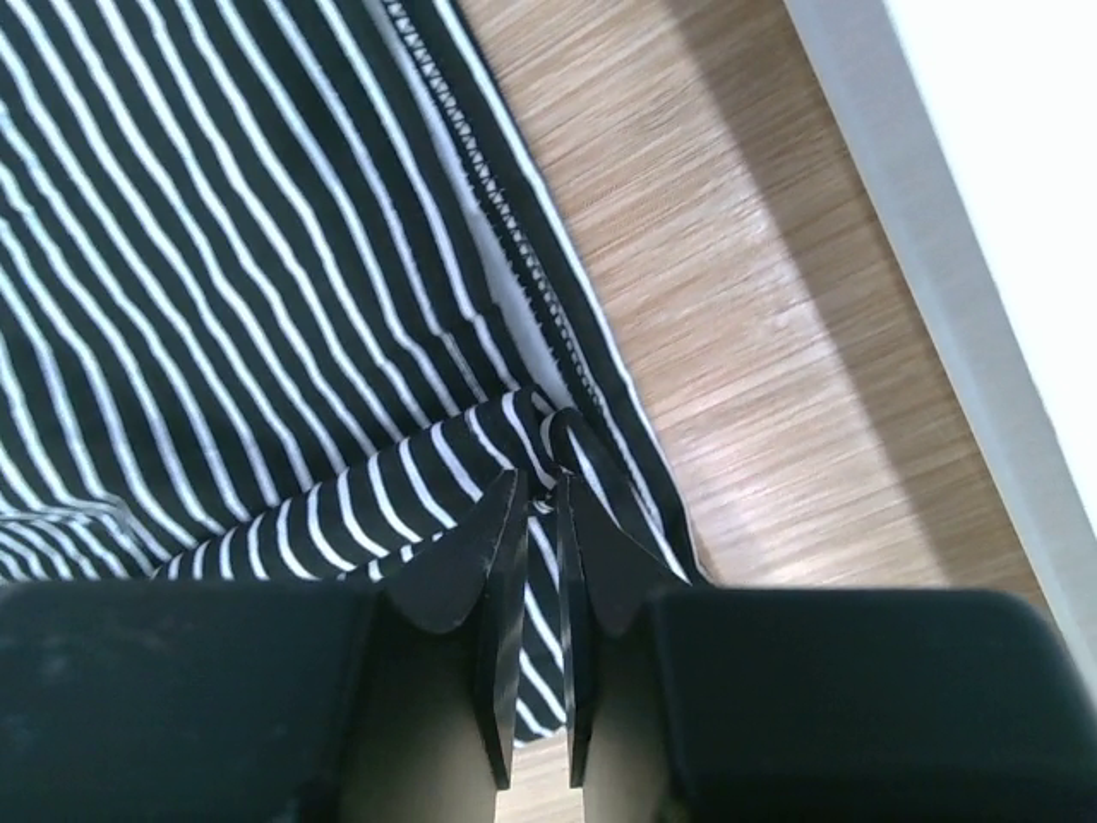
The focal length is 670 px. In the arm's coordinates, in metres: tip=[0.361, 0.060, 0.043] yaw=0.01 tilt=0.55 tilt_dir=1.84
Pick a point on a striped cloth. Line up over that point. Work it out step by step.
Striped cloth: at (299, 307)
Spot straight below the gripper: (554, 452)
Offset right in the picture ≈ -0.068 m
Offset up in the picture ≈ 0.034 m
Picture right, in the arm's axes = (cos(yaw), sin(yaw)) = (cos(0.01), sin(0.01)) = (1.000, 0.010)
Picture up, in the arm's axes = (-sin(yaw), cos(yaw)) = (-0.010, 1.000)
Move = offset right * picture right + offset up * picture up = -0.068 * (1.000, 0.010) + 0.034 * (-0.010, 1.000) = (-0.068, 0.033) m
New position = tip + move = (0.361, 0.060) + (-0.068, 0.033) = (0.293, 0.093) m
Distance to move = sqrt((-0.068)^2 + 0.033^2) = 0.076 m
Already lined up (within 0.02 m)? 0.076 >= 0.02, so no
